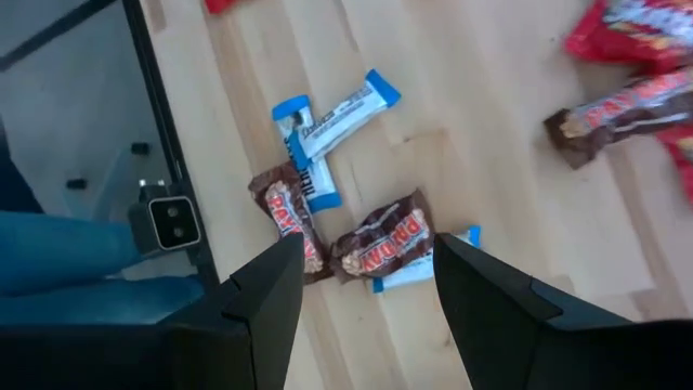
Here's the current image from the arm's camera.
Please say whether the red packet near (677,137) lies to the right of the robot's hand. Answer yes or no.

Yes

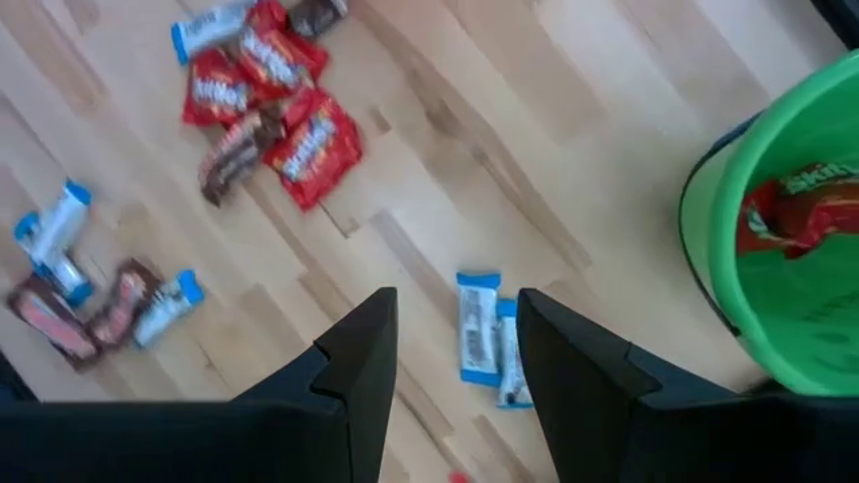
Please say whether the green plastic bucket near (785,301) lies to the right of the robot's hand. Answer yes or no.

Yes

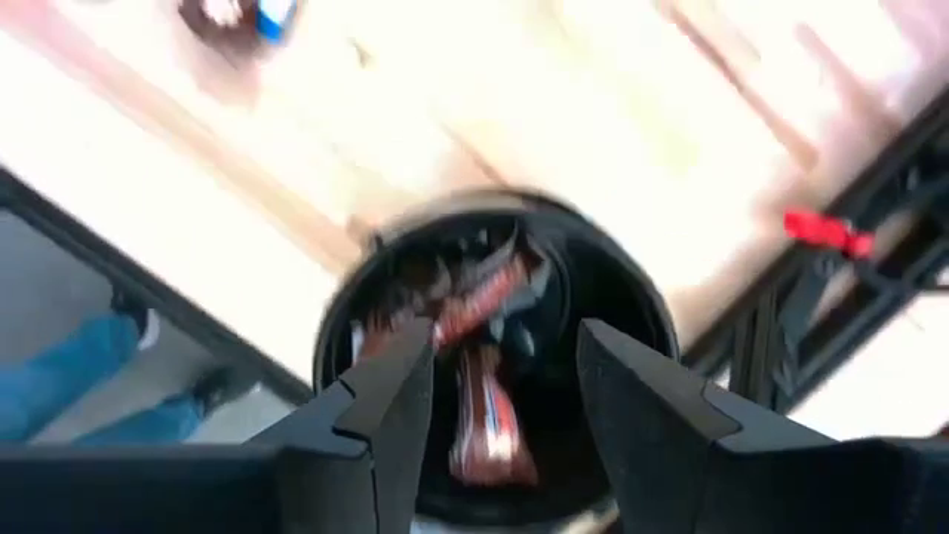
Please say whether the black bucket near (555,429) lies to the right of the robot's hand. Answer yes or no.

Yes

